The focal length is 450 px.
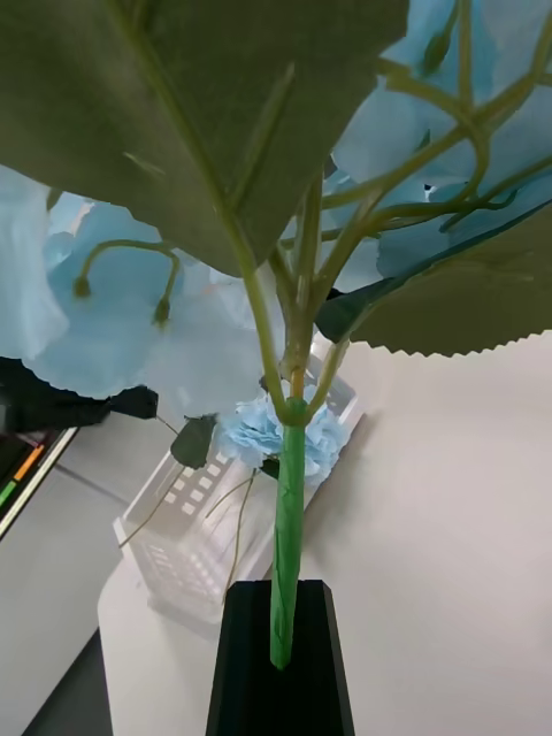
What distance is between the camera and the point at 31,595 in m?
2.048

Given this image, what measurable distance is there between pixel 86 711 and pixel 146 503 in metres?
1.815

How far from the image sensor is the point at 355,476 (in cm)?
55.1

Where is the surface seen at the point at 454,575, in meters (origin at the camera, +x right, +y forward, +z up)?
(0.159, 0.386, -0.178)

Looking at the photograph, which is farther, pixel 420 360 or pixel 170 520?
pixel 170 520

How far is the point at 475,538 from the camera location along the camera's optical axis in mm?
392

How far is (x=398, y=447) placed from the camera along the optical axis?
20.81 inches

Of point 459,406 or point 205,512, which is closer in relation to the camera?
point 459,406

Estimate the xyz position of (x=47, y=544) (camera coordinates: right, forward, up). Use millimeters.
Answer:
(-1012, 2040, -797)

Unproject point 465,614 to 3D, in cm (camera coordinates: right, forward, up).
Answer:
(15.7, 36.0, -19.8)

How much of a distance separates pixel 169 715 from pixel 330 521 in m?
0.302

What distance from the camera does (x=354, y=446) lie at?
0.588 metres

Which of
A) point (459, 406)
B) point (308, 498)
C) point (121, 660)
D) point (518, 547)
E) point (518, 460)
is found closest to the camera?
point (518, 547)

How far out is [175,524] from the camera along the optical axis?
2.455 ft

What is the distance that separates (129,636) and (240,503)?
0.911 feet

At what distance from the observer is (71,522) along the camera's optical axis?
6.815ft

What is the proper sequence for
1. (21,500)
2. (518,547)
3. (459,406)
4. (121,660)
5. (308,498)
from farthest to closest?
1. (21,500)
2. (121,660)
3. (308,498)
4. (459,406)
5. (518,547)

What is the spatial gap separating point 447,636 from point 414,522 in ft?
0.357

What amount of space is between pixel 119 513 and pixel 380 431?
1.929 metres

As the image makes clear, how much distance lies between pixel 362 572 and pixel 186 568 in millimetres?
304

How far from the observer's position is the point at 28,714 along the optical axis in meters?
2.139

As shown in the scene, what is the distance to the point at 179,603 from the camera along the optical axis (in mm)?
514

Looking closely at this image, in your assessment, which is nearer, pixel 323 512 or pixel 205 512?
pixel 323 512
